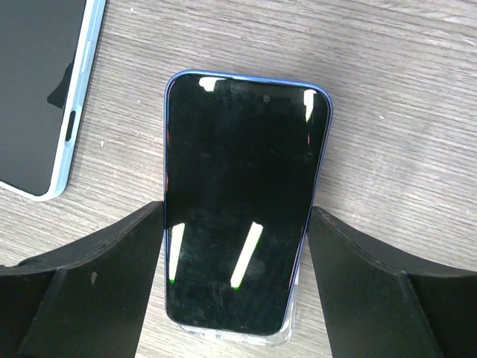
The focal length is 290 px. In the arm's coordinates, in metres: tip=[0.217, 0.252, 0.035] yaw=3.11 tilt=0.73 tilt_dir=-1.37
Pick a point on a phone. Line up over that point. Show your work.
Phone: at (246, 137)
Where the gripper would land: (234, 213)
Gap right in the image ~ 0.008 m
Gap up in the image ~ 0.038 m
Image right, in the arm's axes = (cos(yaw), sin(yaw)) = (cos(3.11), sin(3.11)) = (-1.000, 0.032)
Image up, in the arm's axes = (-sin(yaw), cos(yaw)) = (-0.032, -1.000)
Move = gap right * image right + gap up * image up = 0.008 * (-1.000, 0.032) + 0.038 * (-0.032, -1.000) = (-0.009, -0.038) m
Target = tip + move = (0.217, 0.252) + (-0.009, -0.038) = (0.208, 0.214) m
Length of the move = sqrt((-0.009)**2 + (-0.038)**2) = 0.039 m
Lined up to begin with (within 0.02 m)? 0.039 >= 0.02, so no
